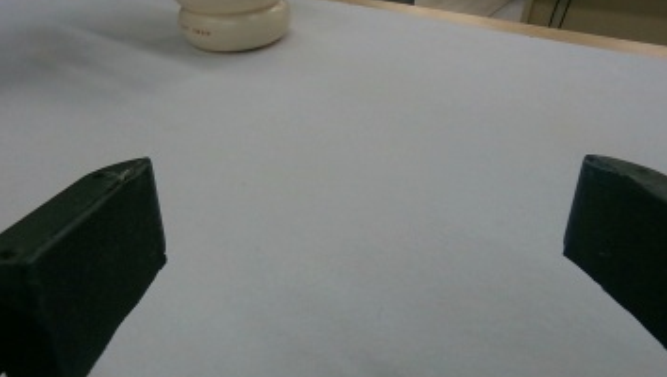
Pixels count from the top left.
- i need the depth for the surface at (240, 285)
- Approx. 16.8 centimeters.
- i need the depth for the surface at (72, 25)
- Approx. 42.8 centimeters.
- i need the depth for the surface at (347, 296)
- Approx. 16.2 centimeters.
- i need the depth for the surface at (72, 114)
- Approx. 28.2 centimeters.
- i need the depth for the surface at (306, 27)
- Approx. 40.8 centimeters.
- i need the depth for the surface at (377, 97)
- Approx. 28.9 centimeters.
